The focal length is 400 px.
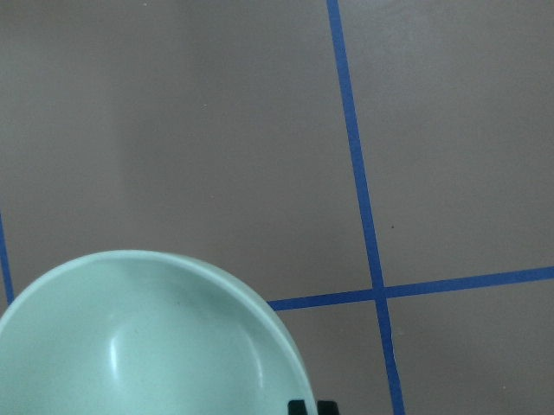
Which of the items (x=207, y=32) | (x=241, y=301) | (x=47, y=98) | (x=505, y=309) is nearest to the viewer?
(x=241, y=301)

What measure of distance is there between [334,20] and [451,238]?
0.221m

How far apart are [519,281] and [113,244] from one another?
0.381 m

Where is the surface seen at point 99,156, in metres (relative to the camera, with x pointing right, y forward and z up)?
(-0.184, 0.413, 0.051)

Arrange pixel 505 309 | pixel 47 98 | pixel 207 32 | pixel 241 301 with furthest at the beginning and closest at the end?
pixel 47 98 > pixel 207 32 > pixel 505 309 > pixel 241 301

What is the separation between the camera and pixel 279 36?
37.1cm

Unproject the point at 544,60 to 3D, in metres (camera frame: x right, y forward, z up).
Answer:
(0.221, 0.328, 0.121)

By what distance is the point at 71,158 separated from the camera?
0.420 m

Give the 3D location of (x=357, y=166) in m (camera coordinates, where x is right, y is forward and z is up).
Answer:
(0.072, 0.359, 0.036)

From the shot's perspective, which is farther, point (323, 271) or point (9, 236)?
point (9, 236)

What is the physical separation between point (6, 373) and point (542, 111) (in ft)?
1.319

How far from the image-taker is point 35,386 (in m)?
0.180

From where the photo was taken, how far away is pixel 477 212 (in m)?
0.341

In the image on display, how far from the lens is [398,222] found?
35.4 cm

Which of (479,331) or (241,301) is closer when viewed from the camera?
(241,301)

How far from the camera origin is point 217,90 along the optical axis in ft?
1.262

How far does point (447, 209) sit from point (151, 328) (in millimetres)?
264

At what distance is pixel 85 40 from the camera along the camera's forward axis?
410 mm

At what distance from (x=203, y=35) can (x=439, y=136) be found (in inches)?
9.41

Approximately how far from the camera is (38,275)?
0.434 metres

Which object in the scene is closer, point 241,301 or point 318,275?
point 241,301

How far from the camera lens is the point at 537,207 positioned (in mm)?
332

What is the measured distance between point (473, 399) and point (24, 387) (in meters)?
0.338
